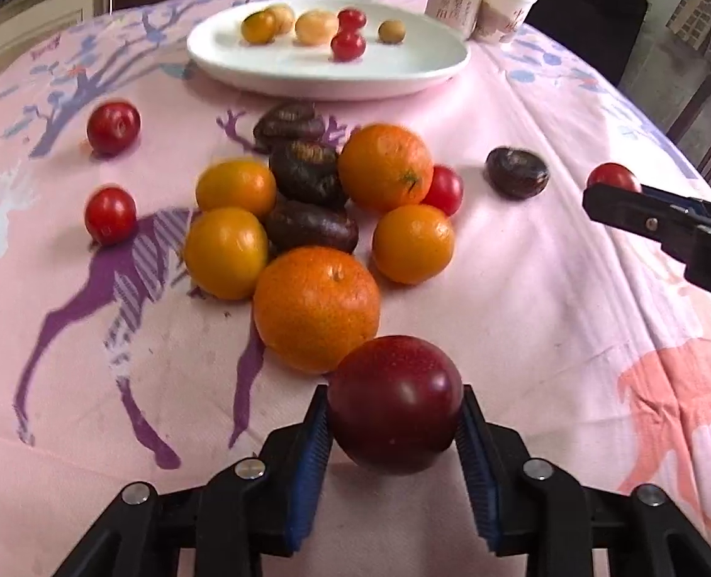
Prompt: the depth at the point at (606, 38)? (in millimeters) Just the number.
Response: 989

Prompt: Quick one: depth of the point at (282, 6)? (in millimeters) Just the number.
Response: 315

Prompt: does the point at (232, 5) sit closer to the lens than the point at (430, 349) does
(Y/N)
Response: N

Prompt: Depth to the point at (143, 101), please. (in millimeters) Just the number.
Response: 254

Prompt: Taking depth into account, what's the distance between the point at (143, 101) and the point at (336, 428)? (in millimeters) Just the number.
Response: 298

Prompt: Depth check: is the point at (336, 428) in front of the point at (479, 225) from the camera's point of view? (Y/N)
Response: Y

